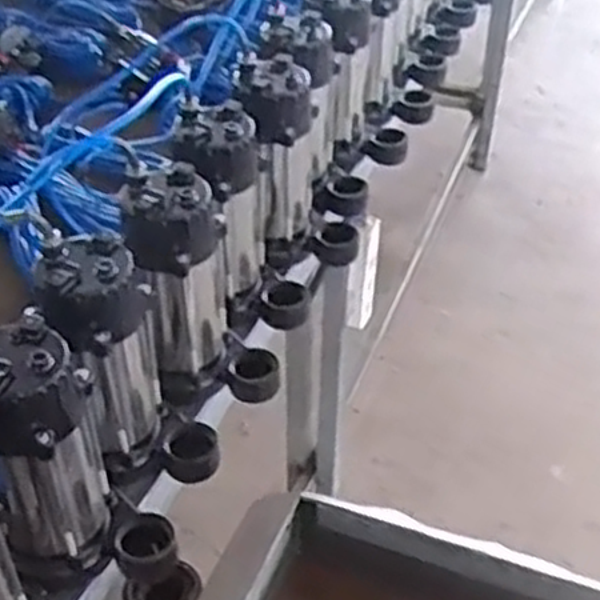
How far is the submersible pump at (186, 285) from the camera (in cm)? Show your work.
Opposite edges: (142, 170), (201, 398)
Real size ≈ 24.0 cm
Apparent size = √((201 - 142)² + (398 - 170)²) = 236 px
Focal length ≈ 940 px
Distance from the camera = focal length × real size / apparent size = 940 × 24.0 / 236 = 95.6 cm
